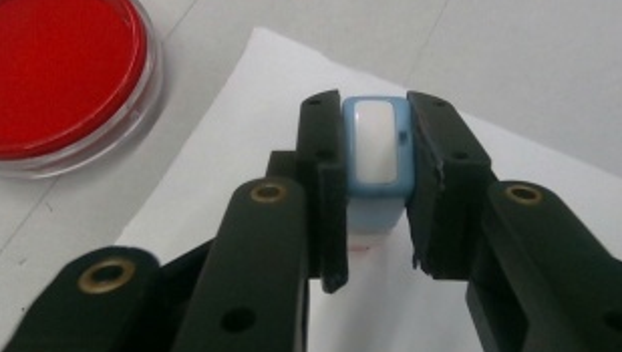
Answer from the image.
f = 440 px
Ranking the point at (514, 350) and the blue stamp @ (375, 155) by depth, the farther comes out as the blue stamp @ (375, 155).
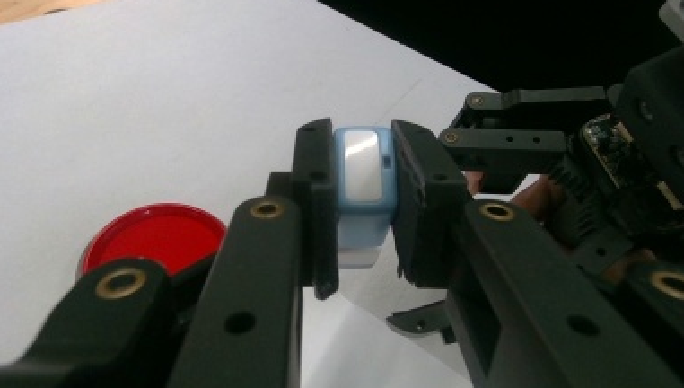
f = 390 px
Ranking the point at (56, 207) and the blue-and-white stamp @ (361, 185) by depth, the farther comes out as the point at (56, 207).
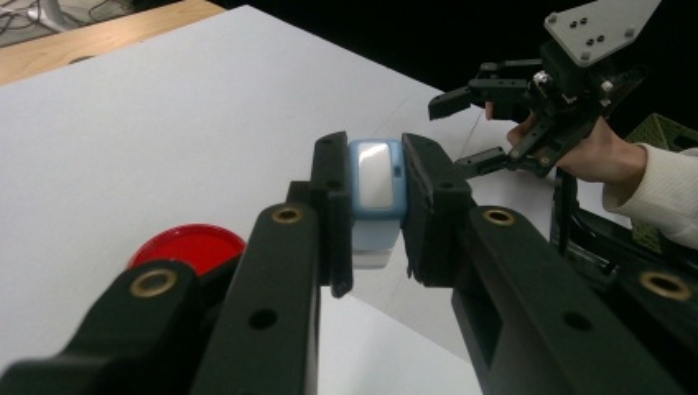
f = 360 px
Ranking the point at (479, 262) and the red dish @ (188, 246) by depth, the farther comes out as the red dish @ (188, 246).
